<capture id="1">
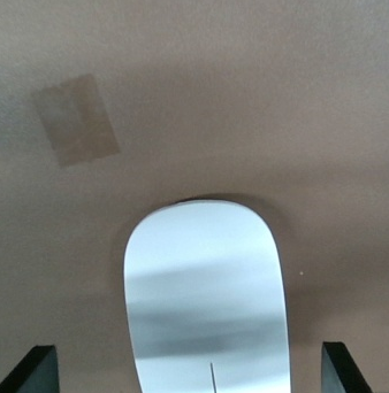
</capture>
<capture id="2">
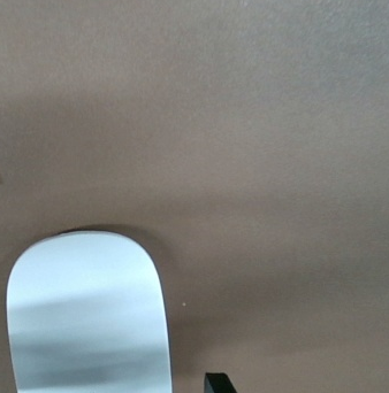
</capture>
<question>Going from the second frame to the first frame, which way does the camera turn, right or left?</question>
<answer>left</answer>
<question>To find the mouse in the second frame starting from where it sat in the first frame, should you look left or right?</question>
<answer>left</answer>
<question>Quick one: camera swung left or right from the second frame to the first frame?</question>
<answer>left</answer>
